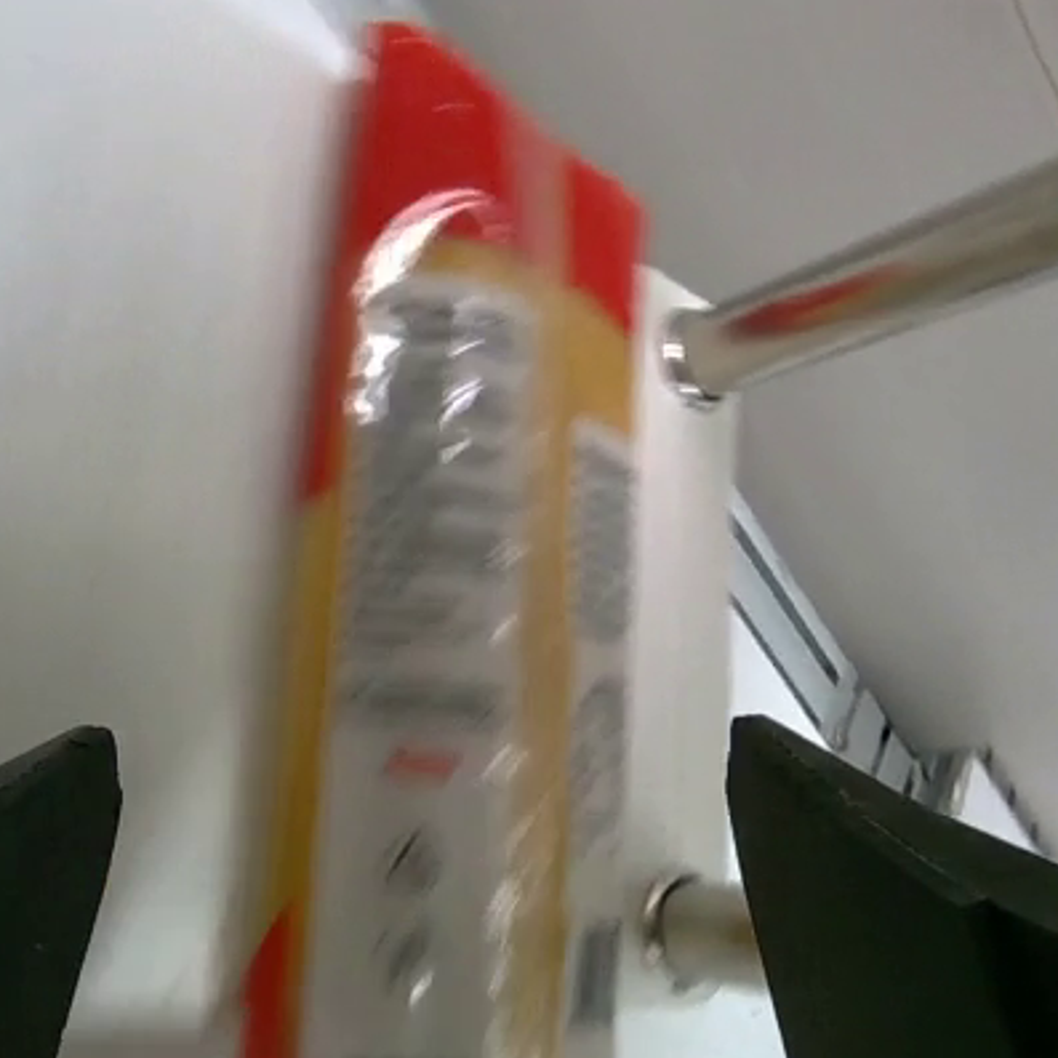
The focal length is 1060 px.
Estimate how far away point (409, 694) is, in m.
0.195
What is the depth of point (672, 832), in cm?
26.2
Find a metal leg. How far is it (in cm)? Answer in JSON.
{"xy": [987, 233], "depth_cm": 23.9}
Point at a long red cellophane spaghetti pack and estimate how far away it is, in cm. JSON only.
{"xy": [454, 630], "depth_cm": 19.9}
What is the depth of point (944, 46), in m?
0.327
